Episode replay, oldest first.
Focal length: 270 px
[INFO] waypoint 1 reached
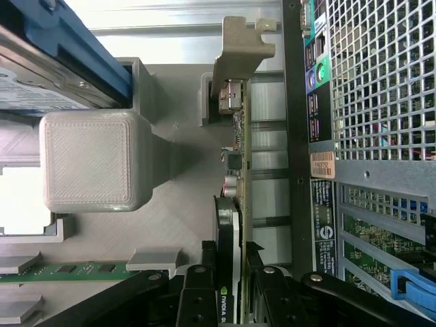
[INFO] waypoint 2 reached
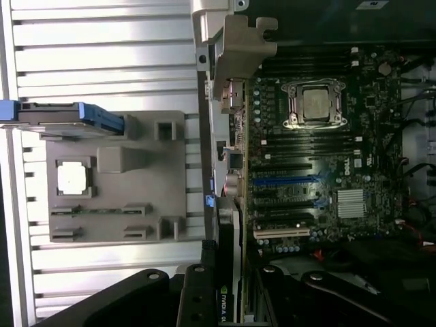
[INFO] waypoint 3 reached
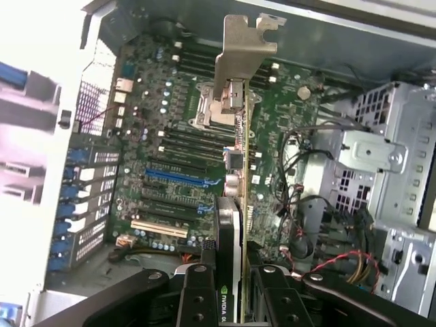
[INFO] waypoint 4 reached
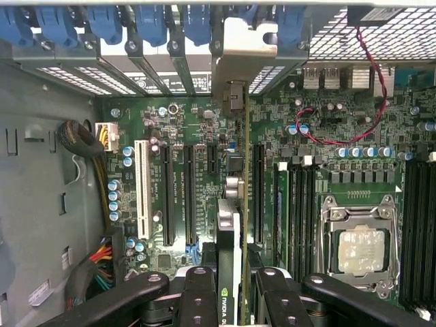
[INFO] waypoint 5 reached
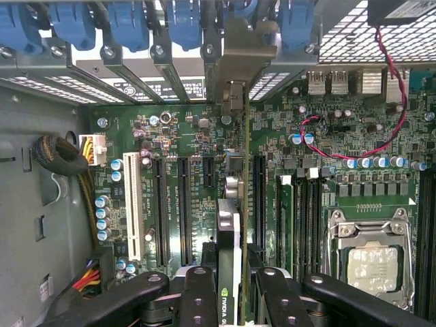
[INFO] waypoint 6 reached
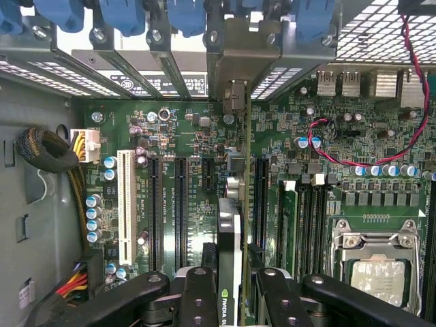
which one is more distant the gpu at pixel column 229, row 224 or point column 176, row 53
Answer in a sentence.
The gpu at pixel column 229, row 224 is farther.
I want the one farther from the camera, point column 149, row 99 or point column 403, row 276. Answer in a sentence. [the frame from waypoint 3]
Point column 149, row 99 is further.
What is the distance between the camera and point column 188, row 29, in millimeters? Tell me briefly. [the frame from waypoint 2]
Close to 425 mm.
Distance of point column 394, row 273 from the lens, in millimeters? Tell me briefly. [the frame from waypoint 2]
Around 310 mm.
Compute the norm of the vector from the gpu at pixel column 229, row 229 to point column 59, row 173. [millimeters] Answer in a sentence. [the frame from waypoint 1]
It's about 86 mm.
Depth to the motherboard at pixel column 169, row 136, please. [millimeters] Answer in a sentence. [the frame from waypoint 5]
It's 218 mm away.
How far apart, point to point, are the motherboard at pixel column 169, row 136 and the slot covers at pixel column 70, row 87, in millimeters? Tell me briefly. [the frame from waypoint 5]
Estimated: 87 mm.
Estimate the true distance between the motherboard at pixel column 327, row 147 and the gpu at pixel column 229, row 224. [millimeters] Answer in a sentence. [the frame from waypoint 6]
It's about 115 mm.
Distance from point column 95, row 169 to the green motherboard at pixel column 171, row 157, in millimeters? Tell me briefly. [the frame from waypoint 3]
roughly 116 mm
